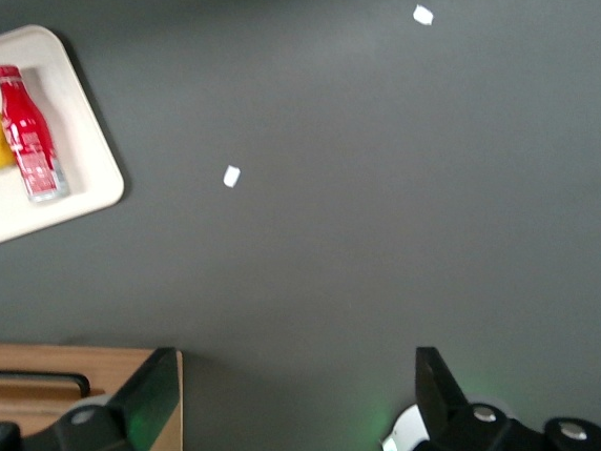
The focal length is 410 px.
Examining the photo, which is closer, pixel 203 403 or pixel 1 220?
pixel 1 220

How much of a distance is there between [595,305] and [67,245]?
0.899 metres

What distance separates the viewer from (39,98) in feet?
2.004

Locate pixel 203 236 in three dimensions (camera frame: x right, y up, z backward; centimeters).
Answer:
(-15.5, -1.7, -65.7)

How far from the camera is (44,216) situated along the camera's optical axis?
0.648 m

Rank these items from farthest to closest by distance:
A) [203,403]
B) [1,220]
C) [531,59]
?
[203,403], [1,220], [531,59]

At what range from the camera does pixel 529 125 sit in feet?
2.049

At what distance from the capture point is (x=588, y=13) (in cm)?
59.0

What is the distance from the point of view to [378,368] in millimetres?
710

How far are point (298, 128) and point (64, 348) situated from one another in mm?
523

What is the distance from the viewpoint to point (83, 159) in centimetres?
63.1

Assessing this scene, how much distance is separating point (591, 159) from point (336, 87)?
1.426ft

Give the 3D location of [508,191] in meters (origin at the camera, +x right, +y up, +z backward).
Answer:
(0.340, 0.055, -0.646)

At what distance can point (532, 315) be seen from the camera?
0.693m

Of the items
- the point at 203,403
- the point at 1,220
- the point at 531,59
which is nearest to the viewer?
the point at 531,59

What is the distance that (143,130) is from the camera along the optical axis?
62.2cm

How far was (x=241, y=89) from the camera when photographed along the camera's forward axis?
610 mm

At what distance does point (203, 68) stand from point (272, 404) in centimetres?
57.1

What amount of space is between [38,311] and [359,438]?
1.954 feet

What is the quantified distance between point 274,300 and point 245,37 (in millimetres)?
414

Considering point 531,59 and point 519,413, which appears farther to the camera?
point 519,413

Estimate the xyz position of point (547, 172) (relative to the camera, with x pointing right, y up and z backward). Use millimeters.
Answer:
(405, 86, -640)

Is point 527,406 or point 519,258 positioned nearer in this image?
point 519,258
